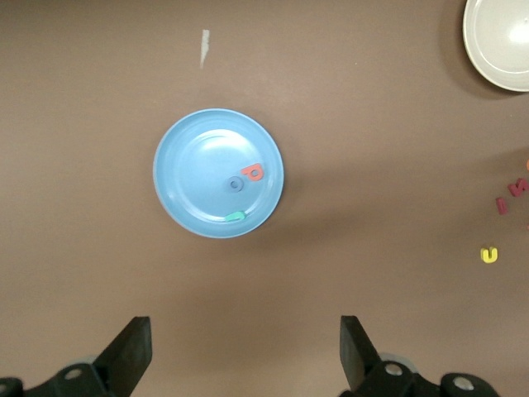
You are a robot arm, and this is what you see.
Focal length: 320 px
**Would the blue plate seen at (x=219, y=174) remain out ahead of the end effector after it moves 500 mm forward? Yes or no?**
No.

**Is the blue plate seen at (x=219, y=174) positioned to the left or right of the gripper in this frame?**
Left, no doubt.

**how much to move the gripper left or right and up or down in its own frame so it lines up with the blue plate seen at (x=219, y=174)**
The gripper should go 65 mm left and 76 mm up.

